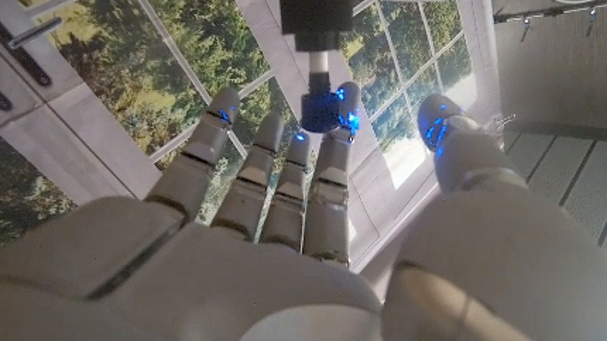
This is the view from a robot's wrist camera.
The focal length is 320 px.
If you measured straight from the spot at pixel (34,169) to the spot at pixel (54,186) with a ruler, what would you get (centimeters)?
2.6 centimeters

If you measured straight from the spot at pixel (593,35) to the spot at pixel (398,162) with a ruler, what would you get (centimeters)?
146.1 centimeters

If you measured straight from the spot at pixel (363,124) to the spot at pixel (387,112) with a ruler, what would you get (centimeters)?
7.3 centimeters

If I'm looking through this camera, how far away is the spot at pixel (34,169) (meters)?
0.403 meters

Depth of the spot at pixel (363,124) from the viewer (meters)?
0.661 meters

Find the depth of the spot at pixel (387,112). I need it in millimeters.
689 millimeters

